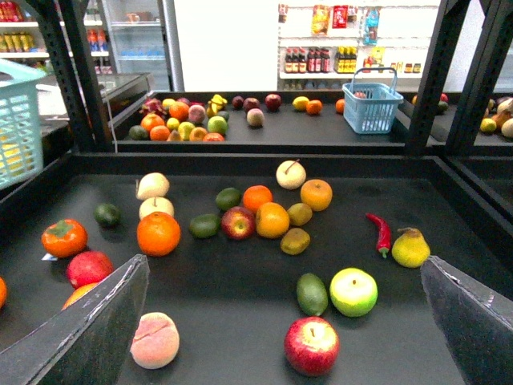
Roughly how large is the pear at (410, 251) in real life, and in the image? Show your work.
Actual size ≈ 8.3 cm
Edge pixels: (410, 228), (410, 267)
Size in the image = 267 − 228 = 39 px
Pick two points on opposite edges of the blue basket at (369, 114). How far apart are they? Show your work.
Actual size ≈ 27.2 cm
Edge pixels: (345, 102), (402, 99)
Size in the image = √((402 − 345)² + (102 − 99)²) = 57 px
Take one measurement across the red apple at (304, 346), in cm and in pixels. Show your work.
Actual size ≈ 8.2 cm
Edge pixels: (284, 346), (339, 346)
Size in the image = 339 − 284 = 55 px
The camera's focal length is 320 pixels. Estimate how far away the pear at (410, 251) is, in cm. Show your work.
Depth = focal length × actual size ÷ size in the image = 320 × 8.3 ÷ 39 = 68.1 cm
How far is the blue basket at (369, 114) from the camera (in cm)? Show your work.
Depth = focal length × actual size ÷ size in the image = 320 × 27.2 ÷ 57 = 152.7 cm
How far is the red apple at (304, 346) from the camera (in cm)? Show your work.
Depth = focal length × actual size ÷ size in the image = 320 × 8.2 ÷ 55 = 47.7 cm
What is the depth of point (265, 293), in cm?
62.6
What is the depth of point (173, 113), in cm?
158.7
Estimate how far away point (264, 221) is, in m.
0.75
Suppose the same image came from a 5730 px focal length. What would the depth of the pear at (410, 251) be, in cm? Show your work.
Depth = focal length × actual size ÷ size in the image = 5730 × 8.3 ÷ 39 = 1219.5 cm
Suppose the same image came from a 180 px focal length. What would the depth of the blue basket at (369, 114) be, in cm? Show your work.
Depth = focal length × actual size ÷ size in the image = 180 × 27.2 ÷ 57 = 85.9 cm
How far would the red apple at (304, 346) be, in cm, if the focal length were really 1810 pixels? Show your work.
Depth = focal length × actual size ÷ size in the image = 1810 × 8.2 ÷ 55 = 269.9 cm
